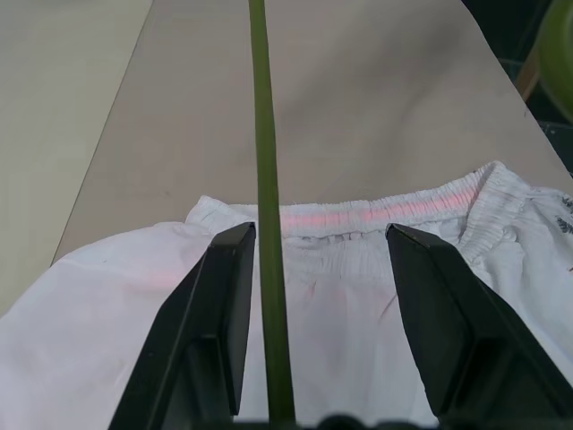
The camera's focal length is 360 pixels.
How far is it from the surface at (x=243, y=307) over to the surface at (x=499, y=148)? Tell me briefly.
About 27.7 cm.
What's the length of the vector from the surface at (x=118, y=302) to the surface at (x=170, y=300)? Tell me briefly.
Around 14.4 cm.
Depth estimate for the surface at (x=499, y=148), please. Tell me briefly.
The surface at (x=499, y=148) sits about 27.4 cm away.
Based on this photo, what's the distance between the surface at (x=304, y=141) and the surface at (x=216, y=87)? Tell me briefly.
Close to 12.0 cm.
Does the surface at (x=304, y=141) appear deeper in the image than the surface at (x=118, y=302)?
yes
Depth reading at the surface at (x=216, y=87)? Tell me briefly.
I'd say 35.0 cm.
